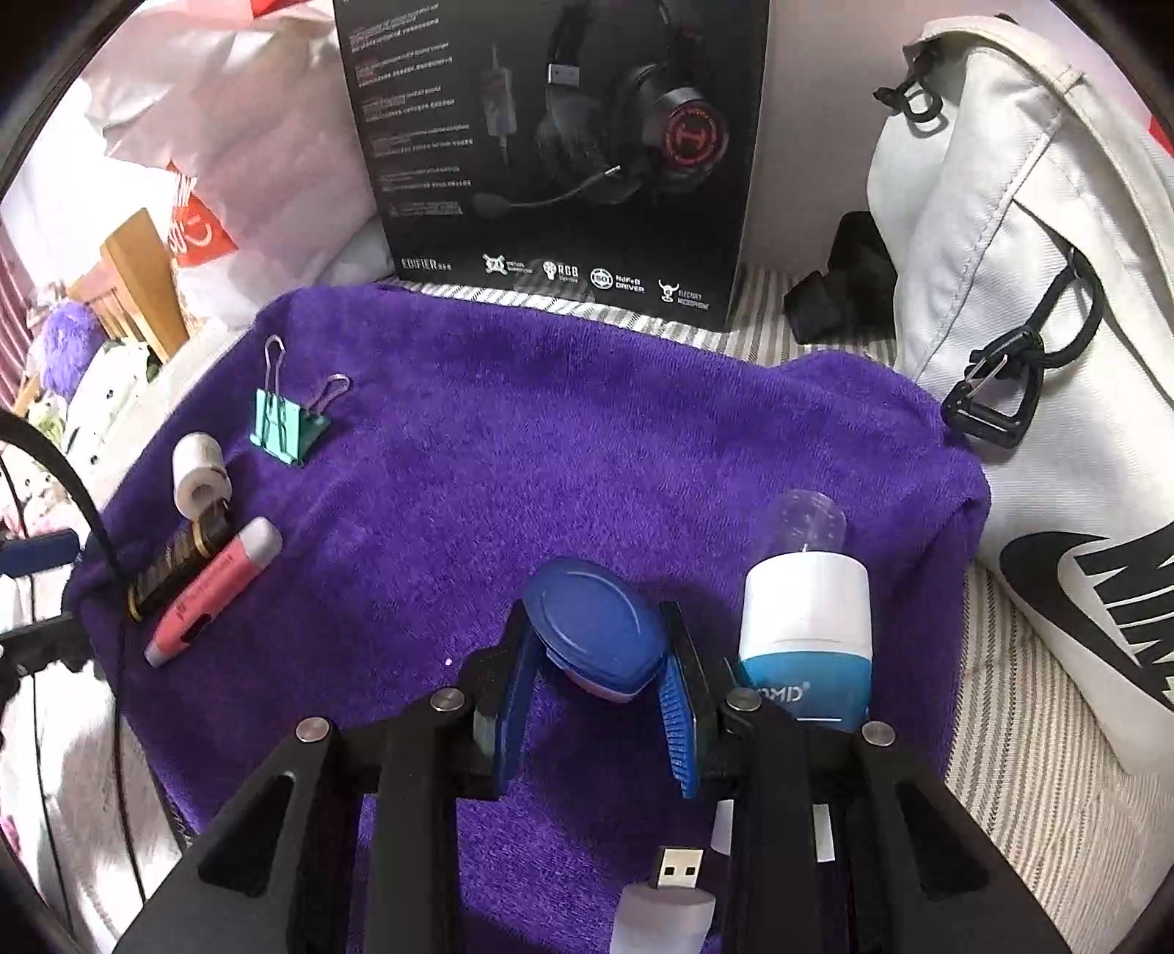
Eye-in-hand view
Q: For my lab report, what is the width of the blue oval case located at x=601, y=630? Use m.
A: 0.024 metres
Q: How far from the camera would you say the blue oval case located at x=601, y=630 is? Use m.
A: 0.093 metres
